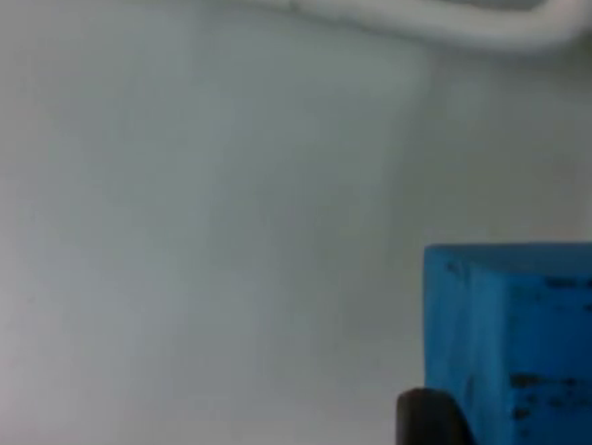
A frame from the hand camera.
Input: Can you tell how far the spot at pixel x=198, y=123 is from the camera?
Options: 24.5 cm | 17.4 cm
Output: 24.5 cm
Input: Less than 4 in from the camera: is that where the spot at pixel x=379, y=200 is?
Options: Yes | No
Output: No
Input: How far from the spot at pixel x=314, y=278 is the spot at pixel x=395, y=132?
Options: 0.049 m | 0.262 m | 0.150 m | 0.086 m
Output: 0.049 m
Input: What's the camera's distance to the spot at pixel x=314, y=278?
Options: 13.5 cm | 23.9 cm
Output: 23.9 cm
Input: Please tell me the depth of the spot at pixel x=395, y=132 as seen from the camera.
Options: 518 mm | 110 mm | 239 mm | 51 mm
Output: 239 mm
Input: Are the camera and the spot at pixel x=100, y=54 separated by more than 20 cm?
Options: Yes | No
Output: Yes
